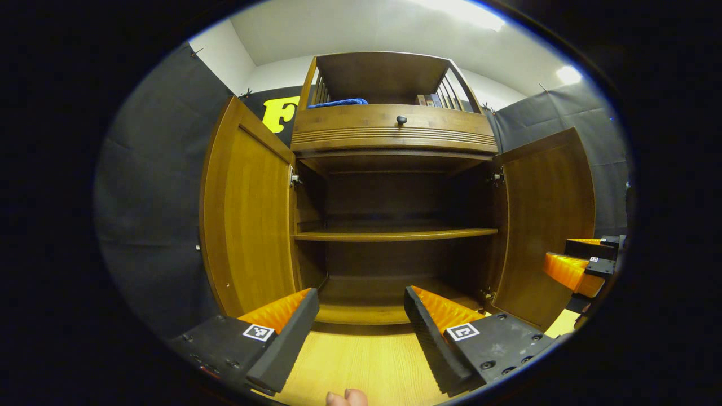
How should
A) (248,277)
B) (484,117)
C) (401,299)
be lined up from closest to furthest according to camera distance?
(248,277) < (484,117) < (401,299)

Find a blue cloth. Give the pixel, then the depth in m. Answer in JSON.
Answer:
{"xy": [338, 102], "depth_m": 0.471}

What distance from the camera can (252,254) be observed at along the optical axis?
23.3 centimetres

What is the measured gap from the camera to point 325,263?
2.485 ft

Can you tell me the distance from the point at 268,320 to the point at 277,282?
0.262 meters

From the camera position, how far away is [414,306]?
11.3 centimetres

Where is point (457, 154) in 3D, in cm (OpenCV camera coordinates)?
(25.4, -15.4, 41.0)

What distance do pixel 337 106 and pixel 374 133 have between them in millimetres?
149

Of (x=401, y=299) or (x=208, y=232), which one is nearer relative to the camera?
(x=208, y=232)

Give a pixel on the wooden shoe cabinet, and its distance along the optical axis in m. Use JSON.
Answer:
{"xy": [395, 136], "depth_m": 0.409}

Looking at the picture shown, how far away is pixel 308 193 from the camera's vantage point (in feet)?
1.837

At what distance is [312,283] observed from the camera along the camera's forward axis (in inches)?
21.36

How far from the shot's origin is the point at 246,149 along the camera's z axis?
0.212 metres

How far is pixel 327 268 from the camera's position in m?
0.762

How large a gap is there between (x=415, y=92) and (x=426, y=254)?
0.930m

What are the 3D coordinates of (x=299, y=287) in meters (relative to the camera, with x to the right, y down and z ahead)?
(-0.162, 0.247, 0.414)

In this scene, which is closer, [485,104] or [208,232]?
[208,232]

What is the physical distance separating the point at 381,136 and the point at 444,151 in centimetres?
17.1

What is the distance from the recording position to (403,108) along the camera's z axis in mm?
415
